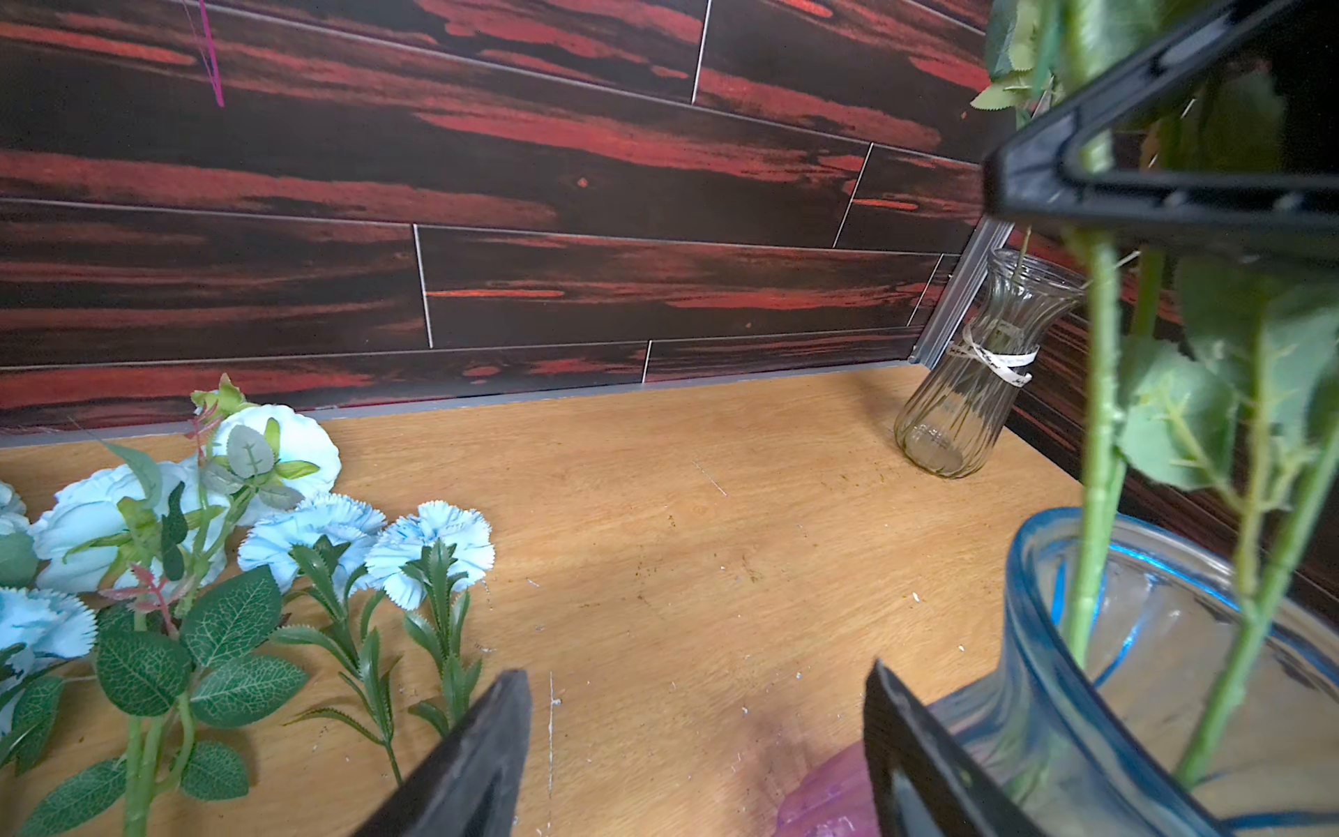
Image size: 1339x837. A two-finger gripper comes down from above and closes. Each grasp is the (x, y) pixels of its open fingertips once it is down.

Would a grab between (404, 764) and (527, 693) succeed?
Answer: No

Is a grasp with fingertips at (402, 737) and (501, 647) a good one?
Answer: Yes

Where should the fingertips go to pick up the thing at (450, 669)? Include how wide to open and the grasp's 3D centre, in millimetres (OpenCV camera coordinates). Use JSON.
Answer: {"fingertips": [[439, 666], [476, 717]], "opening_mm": 37, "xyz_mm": [-127, 139, 259]}

